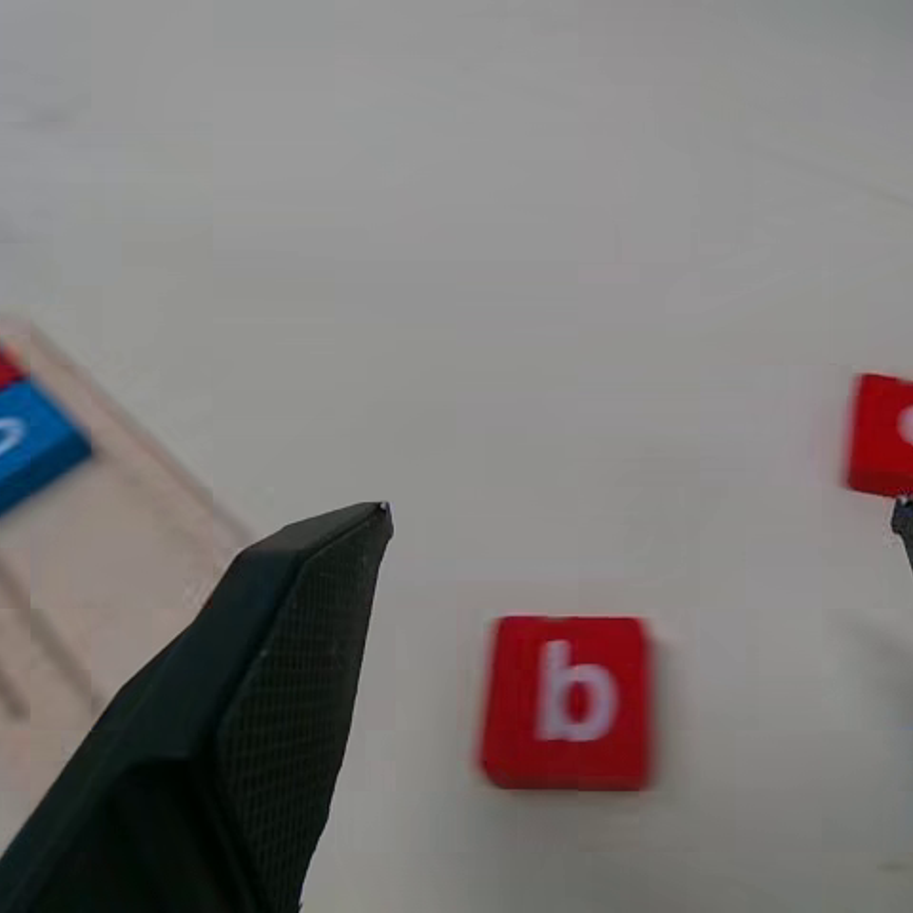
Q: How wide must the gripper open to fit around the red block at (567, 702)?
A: 0.030 metres wide.
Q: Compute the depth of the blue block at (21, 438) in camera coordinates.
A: 0.191 metres or so.
